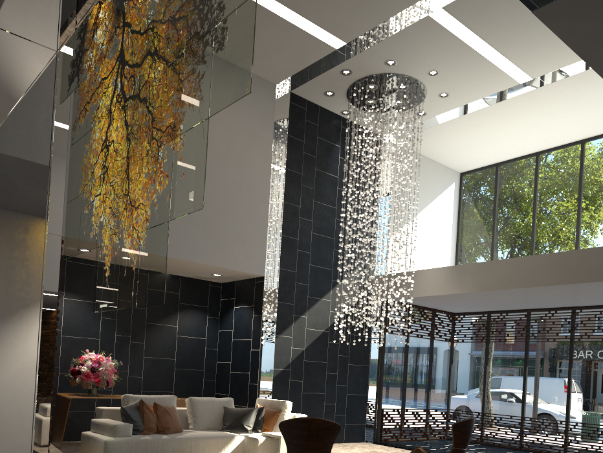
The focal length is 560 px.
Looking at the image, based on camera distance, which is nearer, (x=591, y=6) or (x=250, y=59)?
(x=591, y=6)

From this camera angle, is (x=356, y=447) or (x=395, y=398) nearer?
(x=356, y=447)

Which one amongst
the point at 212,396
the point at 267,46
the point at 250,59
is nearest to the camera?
the point at 250,59

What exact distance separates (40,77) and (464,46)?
22.6ft

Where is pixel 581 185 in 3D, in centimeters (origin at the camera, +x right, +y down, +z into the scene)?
(522, -71, 1103)

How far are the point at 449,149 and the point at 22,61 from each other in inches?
396

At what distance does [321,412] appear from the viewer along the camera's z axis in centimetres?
952

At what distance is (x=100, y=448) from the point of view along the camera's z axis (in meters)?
5.59

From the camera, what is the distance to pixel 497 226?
1217 centimetres

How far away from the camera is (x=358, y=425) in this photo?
33.0ft

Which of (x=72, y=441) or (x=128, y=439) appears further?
(x=72, y=441)

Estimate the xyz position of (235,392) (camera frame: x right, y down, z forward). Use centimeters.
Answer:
(-113, 277, 916)

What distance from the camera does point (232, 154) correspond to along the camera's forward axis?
917 cm

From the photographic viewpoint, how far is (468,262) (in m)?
12.5

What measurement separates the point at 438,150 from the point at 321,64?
12.6 feet

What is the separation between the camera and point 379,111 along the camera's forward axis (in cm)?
972

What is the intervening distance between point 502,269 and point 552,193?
3041mm

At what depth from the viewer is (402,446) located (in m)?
9.82

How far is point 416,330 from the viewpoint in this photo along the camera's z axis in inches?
449

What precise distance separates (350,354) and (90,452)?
5498mm

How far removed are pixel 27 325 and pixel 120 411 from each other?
368cm

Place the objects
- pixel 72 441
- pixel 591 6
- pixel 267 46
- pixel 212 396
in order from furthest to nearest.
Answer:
1. pixel 212 396
2. pixel 267 46
3. pixel 72 441
4. pixel 591 6

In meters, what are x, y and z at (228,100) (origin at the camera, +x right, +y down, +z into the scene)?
(-0.44, -0.72, 3.59)
